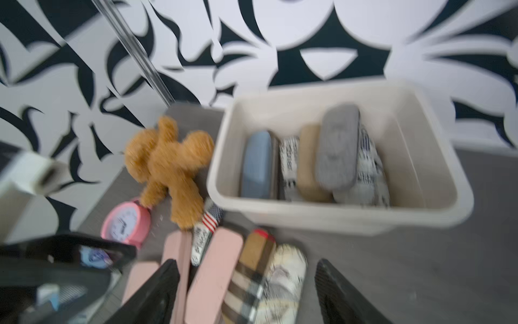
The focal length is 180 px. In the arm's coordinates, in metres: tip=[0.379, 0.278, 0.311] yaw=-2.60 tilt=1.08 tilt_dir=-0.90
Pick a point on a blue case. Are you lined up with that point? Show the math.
Blue case: pixel (256, 165)
Spot straight below the gripper: (290, 288)
Error right in the image ≈ -0.039 m
Error up in the image ≈ 0.186 m
Image right, in the arm's axes = (cos(yaw), sin(yaw)) = (cos(-2.60), sin(-2.60)) = (-0.857, -0.516)
Image up, in the arm's axes = (-sin(yaw), cos(yaw)) = (0.516, -0.857)
Move = error right × image right + error up × image up = -0.039 × (-0.857, -0.516) + 0.186 × (0.516, -0.857) = (0.129, -0.139) m
Goal = tip + move = (0.379, 0.278) + (0.129, -0.139) = (0.508, 0.139) m
Distance to move = √(0.129² + (-0.139)²) = 0.190 m
Lined up (within 0.02 m)? 0.190 ≥ 0.02, so no
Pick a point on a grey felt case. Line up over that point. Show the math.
Grey felt case: pixel (337, 148)
Spot straight below the gripper: (290, 288)
Error right in the image ≈ 0.103 m
Error up in the image ≈ 0.171 m
Image right, in the arm's axes = (cos(yaw), sin(yaw)) = (cos(-2.60), sin(-2.60)) = (-0.857, -0.516)
Image up, in the arm's axes = (-sin(yaw), cos(yaw)) = (0.516, -0.857)
Move = error right × image right + error up × image up = 0.103 × (-0.857, -0.516) + 0.171 × (0.516, -0.857) = (0.000, -0.200) m
Goal = tip + move = (0.379, 0.278) + (0.000, -0.200) = (0.379, 0.078) m
Distance to move = √(0.000² + (-0.200)²) = 0.200 m
Already lined up (within 0.02 m)? 0.200 ≥ 0.02, so no
